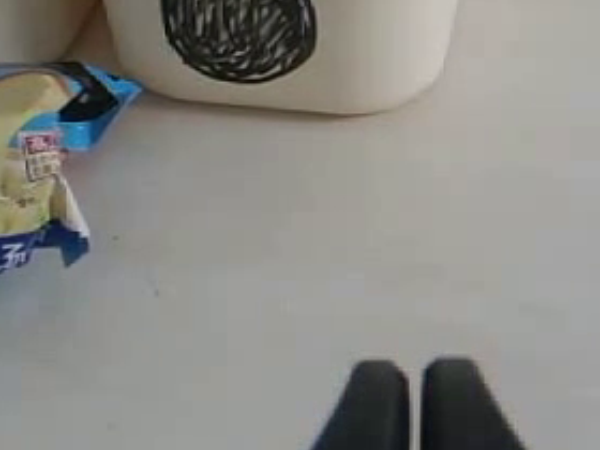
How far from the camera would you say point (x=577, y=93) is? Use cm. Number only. 48.7
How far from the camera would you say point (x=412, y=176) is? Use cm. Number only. 44.4
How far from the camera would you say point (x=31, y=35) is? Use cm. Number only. 49.9
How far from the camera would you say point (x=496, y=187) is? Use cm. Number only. 43.4
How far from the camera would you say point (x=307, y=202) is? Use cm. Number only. 43.5
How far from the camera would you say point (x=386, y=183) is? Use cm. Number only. 44.2
